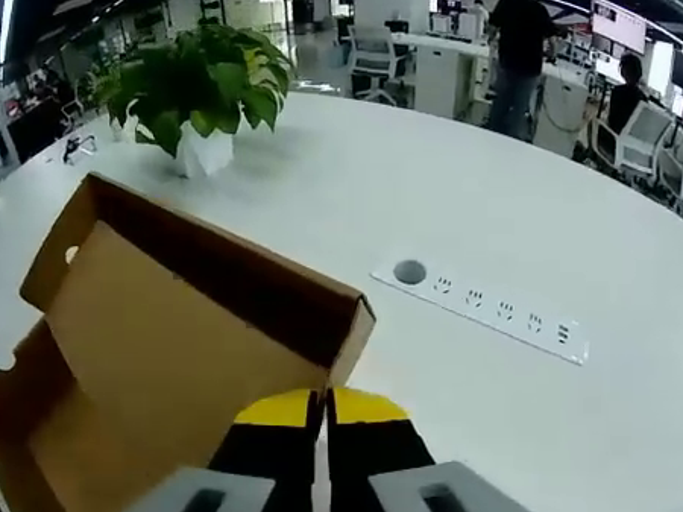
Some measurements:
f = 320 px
- In three-dimensional space, how far apart are pixel [246, 321] and the lid at [182, 331], in millimetres? Tell me briefly.
- About 45 millimeters.
- In three-dimensional space, how far apart are pixel [161, 108] and pixel [114, 43], in millimetres? Tell me briefly.
- About 6314 millimeters.
- In three-dimensional space, how far apart are pixel [78, 265] and pixel [85, 426], in millimetres? Tell me briefly.
- About 153 millimeters.
- In three-dimensional space, how far apart are pixel [354, 60] and pixel [415, 107], in millimetres? Tell me briefly.
- About 790 millimeters.
- Tell which is farther away: the lid at [182, 331] or pixel [114, 43]. Tell me briefly.
- Pixel [114, 43], by depth.
- Camera distance of pixel [415, 107], in millimetres? Tell me briefly.
- 2817 millimeters.
